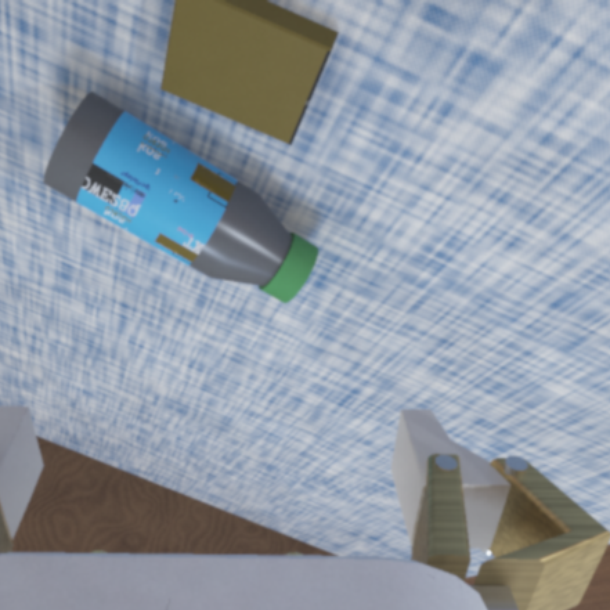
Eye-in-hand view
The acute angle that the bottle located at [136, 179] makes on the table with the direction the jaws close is 28°.
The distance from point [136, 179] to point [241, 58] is 6.2 cm.
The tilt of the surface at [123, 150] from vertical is 21°.
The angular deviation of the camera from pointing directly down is 54°.
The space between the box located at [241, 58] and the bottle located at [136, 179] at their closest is 1.9 cm.
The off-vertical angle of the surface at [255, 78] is 90°.
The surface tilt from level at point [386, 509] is 0°.
